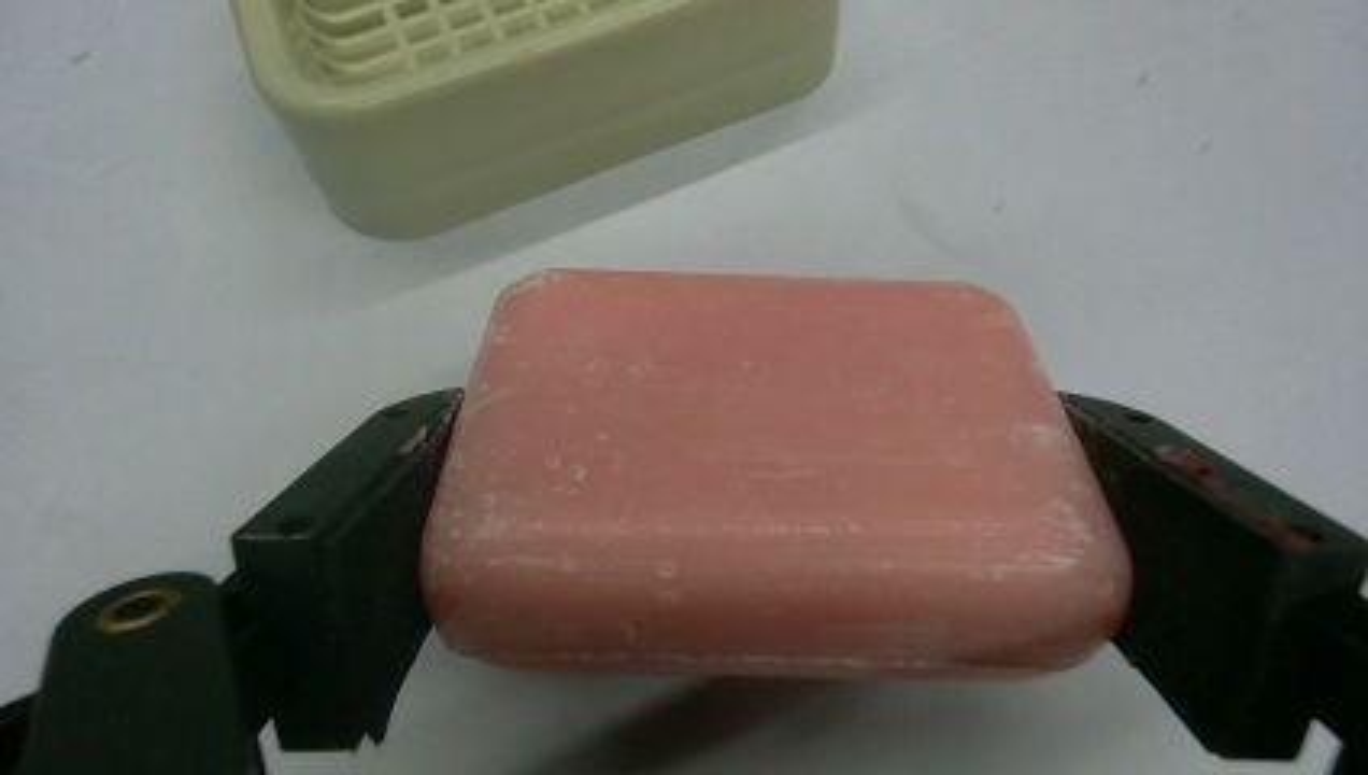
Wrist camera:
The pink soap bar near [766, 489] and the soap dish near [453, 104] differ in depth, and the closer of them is the pink soap bar.
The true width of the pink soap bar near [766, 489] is 3in.
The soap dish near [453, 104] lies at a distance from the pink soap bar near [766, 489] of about 4in.
